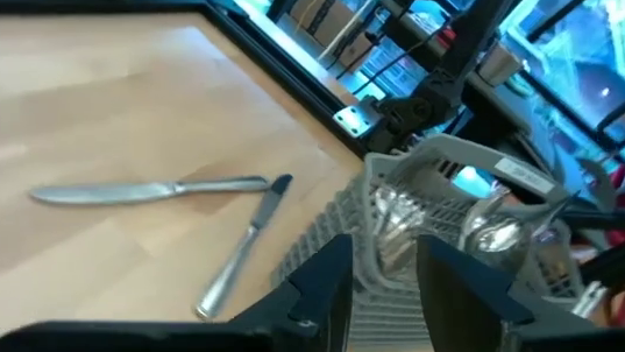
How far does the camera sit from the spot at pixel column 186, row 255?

Maybe 33.0 cm.

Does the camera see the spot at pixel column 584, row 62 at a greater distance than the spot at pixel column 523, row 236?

Yes.

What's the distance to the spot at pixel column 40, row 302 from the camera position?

Around 25.3 cm.

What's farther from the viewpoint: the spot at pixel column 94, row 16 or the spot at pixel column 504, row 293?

The spot at pixel column 94, row 16, I'd say.

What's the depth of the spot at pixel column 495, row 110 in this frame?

Estimated at 79.8 cm.

